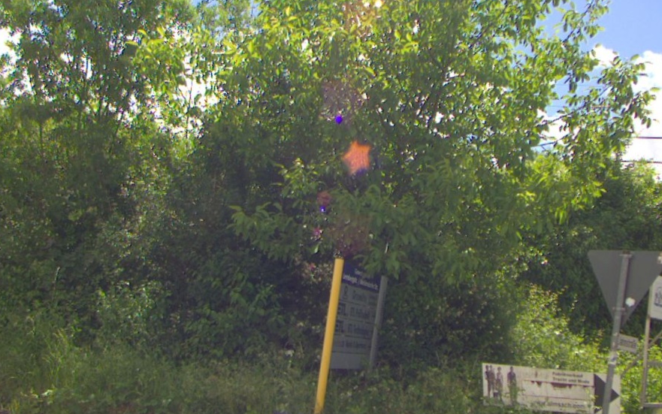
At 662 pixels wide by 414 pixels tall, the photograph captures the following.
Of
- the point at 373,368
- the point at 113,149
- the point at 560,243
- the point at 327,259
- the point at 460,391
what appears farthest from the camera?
the point at 560,243

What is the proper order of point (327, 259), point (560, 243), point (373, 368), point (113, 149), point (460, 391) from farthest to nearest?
1. point (560, 243)
2. point (113, 149)
3. point (327, 259)
4. point (373, 368)
5. point (460, 391)

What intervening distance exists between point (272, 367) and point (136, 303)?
2372 millimetres

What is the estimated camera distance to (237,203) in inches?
348

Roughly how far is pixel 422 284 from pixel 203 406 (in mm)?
3120

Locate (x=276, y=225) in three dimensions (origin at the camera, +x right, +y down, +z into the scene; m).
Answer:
(-0.62, 0.21, 8.48)

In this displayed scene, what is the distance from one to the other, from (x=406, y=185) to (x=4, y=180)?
5651mm

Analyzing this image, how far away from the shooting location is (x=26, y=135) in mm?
12494

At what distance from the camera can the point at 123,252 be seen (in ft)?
33.3

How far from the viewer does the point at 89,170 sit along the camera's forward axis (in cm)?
1149

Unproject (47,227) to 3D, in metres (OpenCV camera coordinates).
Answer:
(-4.23, 0.29, 10.94)

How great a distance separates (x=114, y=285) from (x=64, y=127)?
12.9 ft

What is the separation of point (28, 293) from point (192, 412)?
4530 millimetres

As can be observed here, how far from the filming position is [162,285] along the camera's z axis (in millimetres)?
9349

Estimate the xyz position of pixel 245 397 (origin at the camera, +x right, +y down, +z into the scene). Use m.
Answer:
(-0.86, 1.84, 7.27)

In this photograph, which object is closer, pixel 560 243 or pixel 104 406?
pixel 104 406

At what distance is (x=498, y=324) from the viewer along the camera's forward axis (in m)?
8.99

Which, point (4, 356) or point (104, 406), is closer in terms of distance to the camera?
point (104, 406)

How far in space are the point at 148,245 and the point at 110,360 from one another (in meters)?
2.39

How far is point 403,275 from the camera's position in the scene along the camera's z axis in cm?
939

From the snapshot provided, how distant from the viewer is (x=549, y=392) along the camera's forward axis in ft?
25.7

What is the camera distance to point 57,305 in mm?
8650

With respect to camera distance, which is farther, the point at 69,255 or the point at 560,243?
the point at 560,243
